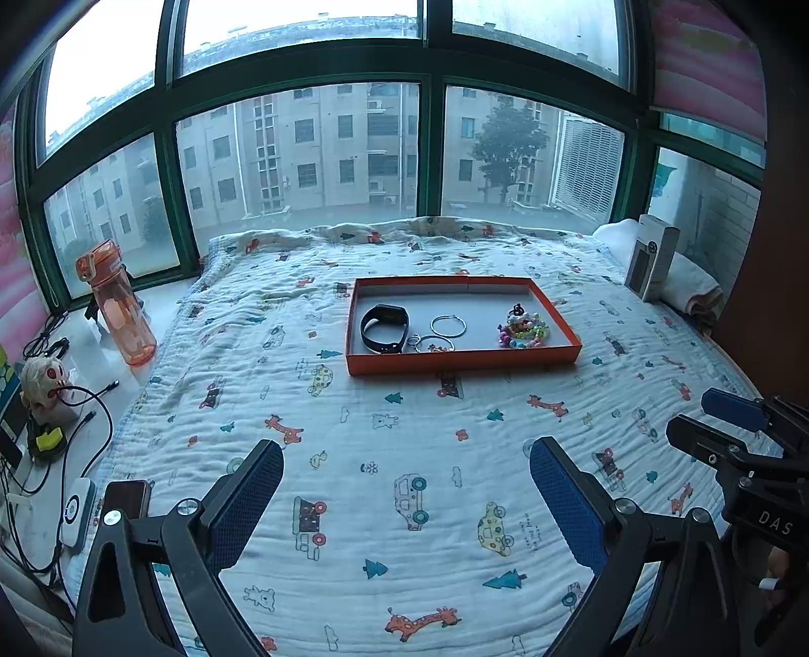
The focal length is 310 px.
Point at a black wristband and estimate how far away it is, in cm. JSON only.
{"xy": [394, 316], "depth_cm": 42.7}
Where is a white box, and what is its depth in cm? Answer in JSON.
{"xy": [656, 242], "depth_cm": 44.3}
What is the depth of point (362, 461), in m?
0.272
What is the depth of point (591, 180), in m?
0.670
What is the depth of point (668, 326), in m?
0.449
